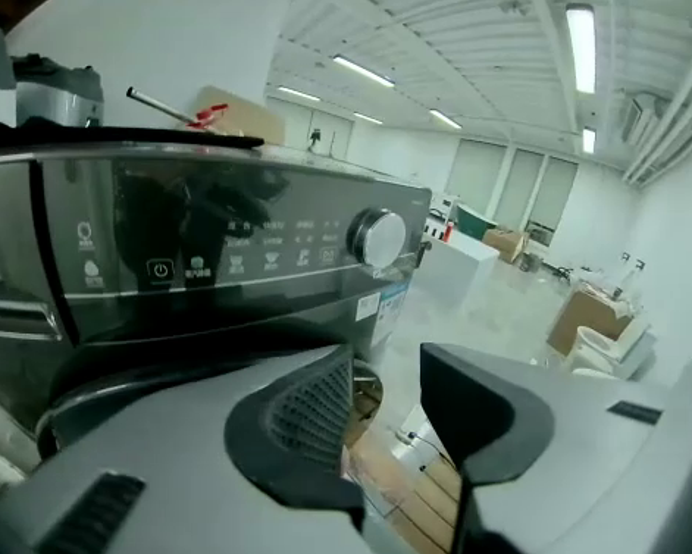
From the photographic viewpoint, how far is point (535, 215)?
4278 millimetres

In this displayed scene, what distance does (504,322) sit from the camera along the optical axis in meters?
2.112

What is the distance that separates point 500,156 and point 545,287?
3906 millimetres

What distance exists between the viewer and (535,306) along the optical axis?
8.196 ft

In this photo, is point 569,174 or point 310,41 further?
point 569,174

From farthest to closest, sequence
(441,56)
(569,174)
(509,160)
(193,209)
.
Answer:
(509,160)
(569,174)
(441,56)
(193,209)

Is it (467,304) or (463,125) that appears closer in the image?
(467,304)

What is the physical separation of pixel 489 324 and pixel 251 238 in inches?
99.52

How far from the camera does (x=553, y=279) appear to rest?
3.576m

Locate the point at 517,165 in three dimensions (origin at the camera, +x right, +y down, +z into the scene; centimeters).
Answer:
(453.0, -286.6, 433.9)

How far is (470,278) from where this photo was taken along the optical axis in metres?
2.038

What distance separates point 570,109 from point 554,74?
0.660 metres

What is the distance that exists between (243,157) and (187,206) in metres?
0.049

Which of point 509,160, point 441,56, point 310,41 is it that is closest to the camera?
point 441,56

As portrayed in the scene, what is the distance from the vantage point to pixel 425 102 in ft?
13.435

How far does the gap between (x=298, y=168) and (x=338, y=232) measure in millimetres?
74

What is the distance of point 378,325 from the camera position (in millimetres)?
346

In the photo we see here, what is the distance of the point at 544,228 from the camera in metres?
4.149

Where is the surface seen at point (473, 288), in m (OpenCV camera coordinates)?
(1.366, 0.164, 2.178)

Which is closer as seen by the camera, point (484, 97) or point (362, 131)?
point (484, 97)

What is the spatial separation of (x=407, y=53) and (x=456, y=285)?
349.1 cm

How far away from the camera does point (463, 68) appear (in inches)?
86.20

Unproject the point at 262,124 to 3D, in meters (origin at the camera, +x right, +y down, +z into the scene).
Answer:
(-0.580, -0.961, 1.220)
